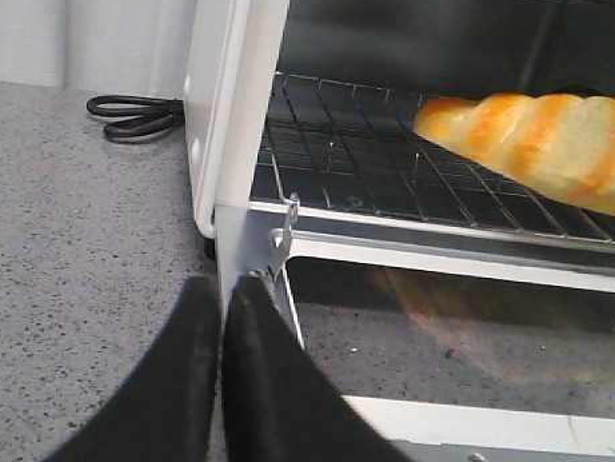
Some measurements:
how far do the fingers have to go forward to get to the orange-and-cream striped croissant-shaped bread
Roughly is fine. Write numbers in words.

two hundred seven millimetres

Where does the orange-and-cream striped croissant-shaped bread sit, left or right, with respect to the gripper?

right

